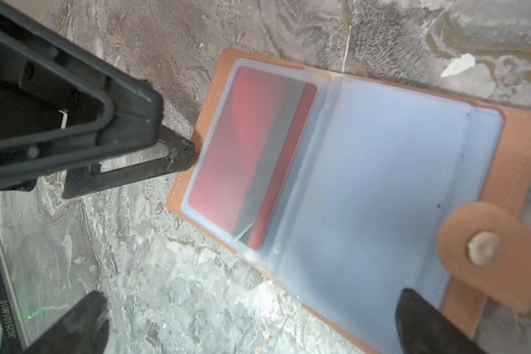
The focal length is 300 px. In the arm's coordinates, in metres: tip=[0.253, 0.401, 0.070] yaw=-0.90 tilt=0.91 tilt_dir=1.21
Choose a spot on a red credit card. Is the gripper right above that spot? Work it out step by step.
Red credit card: pixel (251, 148)
Where the gripper would land: (312, 287)
Error right in the picture: about -0.032 m
Error up in the picture: about 0.062 m
Picture right, in the arm's axes = (cos(yaw), sin(yaw)) = (cos(-0.90), sin(-0.90)) = (0.622, -0.783)
Picture up, in the arm's axes = (-sin(yaw), cos(yaw)) = (0.783, 0.622)
Move = error right * picture right + error up * picture up = -0.032 * (0.622, -0.783) + 0.062 * (0.783, 0.622) = (0.029, 0.064) m
Goal = tip + move = (0.253, 0.401) + (0.029, 0.064) = (0.282, 0.465) m
Length of the move = sqrt(0.029^2 + 0.064^2) = 0.070 m
Lined up (within 0.02 m)? 0.070 >= 0.02, so no
